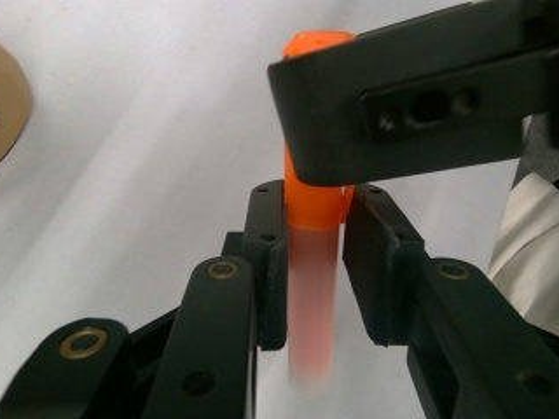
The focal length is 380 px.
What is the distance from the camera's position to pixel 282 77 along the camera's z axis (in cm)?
6.5

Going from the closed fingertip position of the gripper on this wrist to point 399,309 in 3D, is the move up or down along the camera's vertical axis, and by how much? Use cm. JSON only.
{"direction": "down", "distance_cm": 1.9}

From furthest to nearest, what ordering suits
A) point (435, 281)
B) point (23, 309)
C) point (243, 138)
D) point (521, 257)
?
point (521, 257)
point (243, 138)
point (23, 309)
point (435, 281)

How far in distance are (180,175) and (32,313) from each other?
0.086 m

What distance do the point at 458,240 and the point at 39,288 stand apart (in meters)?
0.209

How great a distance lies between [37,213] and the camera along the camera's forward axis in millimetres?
168

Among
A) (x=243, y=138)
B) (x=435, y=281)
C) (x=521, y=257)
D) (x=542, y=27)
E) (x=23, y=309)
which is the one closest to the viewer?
(x=542, y=27)

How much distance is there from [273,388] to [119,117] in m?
0.147

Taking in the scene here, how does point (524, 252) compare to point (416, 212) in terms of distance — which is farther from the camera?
point (524, 252)

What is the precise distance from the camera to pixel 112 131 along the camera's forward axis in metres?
0.183

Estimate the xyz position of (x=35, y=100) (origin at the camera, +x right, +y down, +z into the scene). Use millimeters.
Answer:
(-113, -51, 178)

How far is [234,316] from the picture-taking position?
0.202 ft

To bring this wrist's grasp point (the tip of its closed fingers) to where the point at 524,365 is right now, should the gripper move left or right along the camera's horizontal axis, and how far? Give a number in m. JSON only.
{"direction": "right", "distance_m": 0.020}

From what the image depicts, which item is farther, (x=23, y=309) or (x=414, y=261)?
(x=23, y=309)

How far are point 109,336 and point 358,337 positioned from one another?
0.150m

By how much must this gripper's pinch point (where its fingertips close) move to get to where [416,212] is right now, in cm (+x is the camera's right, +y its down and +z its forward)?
(6.3, 0.0, 9.8)

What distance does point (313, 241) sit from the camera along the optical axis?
99 mm

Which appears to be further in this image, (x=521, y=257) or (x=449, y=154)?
(x=521, y=257)

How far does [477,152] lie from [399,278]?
30mm

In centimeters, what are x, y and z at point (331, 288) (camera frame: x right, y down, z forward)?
(1.5, 2.3, 10.8)

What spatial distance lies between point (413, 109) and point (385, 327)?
47mm

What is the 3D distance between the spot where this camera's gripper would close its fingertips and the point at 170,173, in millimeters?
100

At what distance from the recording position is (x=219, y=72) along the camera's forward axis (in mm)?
201

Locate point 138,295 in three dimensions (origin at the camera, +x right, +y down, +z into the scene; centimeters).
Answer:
(-6.2, 3.9, 17.0)

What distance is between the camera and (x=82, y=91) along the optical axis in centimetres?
18.4

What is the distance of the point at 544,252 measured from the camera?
0.850 feet

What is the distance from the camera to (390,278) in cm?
7.7
